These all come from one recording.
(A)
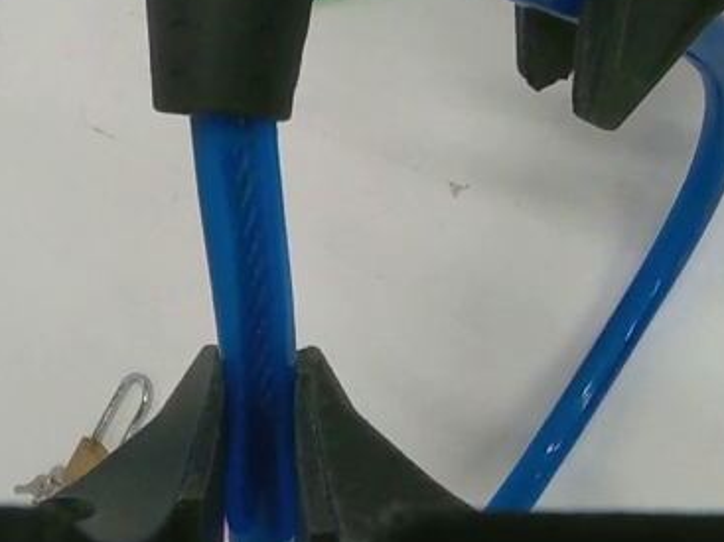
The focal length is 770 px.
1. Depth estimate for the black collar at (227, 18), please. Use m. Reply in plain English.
Maybe 0.095 m.
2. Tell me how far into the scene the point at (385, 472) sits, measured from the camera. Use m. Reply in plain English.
Estimated at 0.087 m.
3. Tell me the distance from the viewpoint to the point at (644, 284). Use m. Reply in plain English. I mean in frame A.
The point at (644, 284) sits about 0.257 m away.
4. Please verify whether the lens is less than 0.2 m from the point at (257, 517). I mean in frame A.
Yep.
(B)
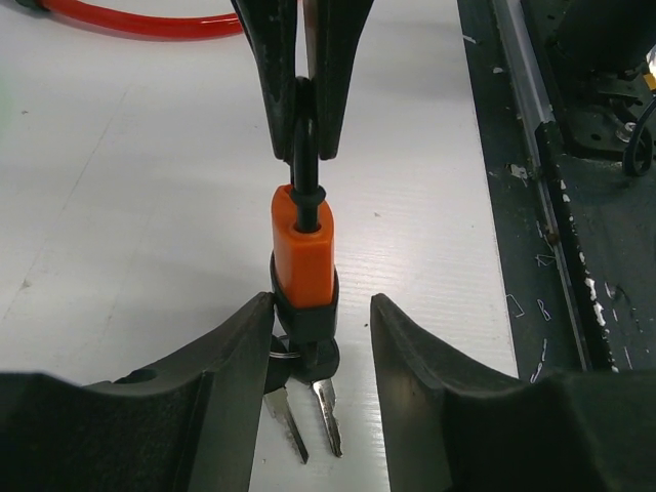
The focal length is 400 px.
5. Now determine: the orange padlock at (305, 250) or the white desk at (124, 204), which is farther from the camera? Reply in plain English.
My answer is the white desk.
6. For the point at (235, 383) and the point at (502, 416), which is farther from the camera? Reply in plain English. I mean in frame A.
The farther one is the point at (502, 416).
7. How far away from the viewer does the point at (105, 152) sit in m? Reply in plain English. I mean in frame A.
The depth is 0.440 m.
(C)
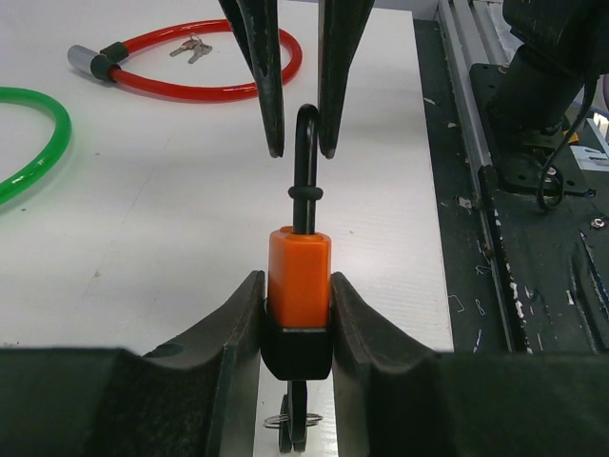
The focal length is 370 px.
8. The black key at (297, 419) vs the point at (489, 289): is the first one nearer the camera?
Yep.
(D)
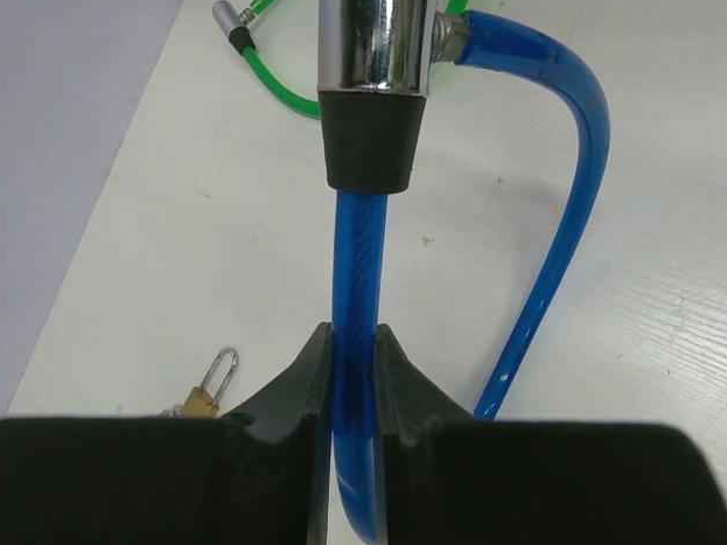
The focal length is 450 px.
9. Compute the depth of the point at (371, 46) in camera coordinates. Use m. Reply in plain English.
0.086 m or so.
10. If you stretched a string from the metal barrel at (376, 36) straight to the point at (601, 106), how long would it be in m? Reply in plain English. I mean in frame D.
They're about 0.106 m apart.
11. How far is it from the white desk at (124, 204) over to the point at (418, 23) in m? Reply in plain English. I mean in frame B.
About 0.274 m apart.
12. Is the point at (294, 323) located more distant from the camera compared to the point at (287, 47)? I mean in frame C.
Nope.
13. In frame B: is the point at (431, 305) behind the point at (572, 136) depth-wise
Nope.
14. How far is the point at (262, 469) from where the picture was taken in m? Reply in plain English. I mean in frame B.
That's 0.156 m.
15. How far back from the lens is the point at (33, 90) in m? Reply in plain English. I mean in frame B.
Estimated at 0.261 m.
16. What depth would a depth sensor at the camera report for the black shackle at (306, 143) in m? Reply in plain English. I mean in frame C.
0.112 m from the camera.
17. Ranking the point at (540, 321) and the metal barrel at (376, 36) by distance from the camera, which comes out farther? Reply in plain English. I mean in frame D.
I'd go with the point at (540, 321).
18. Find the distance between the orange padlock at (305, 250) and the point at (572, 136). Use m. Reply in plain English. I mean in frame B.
Approximately 0.224 m.
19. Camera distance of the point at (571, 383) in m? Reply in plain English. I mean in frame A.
Roughly 0.266 m from the viewpoint.
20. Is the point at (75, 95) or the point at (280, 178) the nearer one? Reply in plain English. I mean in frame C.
The point at (280, 178) is closer.
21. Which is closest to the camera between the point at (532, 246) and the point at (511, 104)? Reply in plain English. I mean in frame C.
I'd say the point at (532, 246).
